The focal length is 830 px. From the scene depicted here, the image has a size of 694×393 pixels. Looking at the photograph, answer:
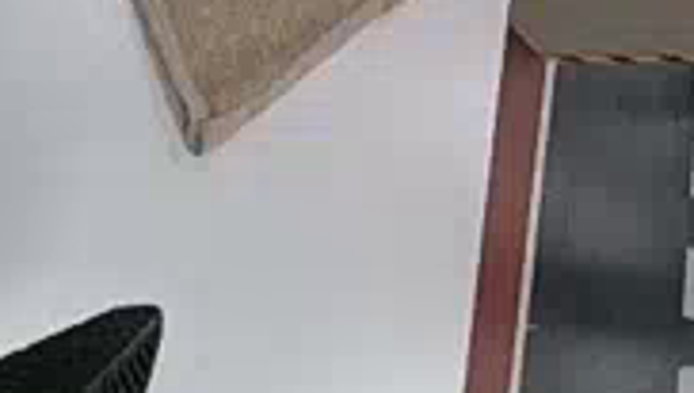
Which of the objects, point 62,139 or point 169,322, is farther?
point 169,322

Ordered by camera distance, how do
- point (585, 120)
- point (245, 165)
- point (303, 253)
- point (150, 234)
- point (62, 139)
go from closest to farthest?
point (62, 139)
point (150, 234)
point (245, 165)
point (303, 253)
point (585, 120)

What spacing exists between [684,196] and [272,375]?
6157 millimetres

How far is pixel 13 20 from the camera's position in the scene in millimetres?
270

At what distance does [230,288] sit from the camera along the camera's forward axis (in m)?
0.366

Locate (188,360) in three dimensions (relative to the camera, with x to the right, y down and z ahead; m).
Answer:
(-0.060, 0.063, 0.348)

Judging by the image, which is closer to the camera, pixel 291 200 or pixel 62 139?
pixel 62 139

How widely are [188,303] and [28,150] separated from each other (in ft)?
0.311

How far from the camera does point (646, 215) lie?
4861mm

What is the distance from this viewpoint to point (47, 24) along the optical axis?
280 mm

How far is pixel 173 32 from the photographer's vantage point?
31.4 centimetres

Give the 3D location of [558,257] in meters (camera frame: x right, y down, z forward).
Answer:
(0.896, 0.259, 3.457)

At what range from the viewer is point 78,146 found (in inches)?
11.60

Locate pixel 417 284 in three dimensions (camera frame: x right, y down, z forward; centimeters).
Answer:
(4.4, 5.3, 51.1)

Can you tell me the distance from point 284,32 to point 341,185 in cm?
9.8

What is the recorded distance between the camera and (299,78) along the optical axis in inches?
14.74

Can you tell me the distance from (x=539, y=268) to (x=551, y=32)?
1.000m

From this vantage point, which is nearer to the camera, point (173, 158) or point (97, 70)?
point (97, 70)

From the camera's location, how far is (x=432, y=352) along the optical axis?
1.750ft

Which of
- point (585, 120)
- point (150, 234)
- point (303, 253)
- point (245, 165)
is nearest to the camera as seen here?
point (150, 234)

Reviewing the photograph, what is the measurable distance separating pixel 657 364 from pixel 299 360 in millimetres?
5429

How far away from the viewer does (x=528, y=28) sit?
2.712 meters

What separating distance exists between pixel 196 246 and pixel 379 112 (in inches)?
6.02
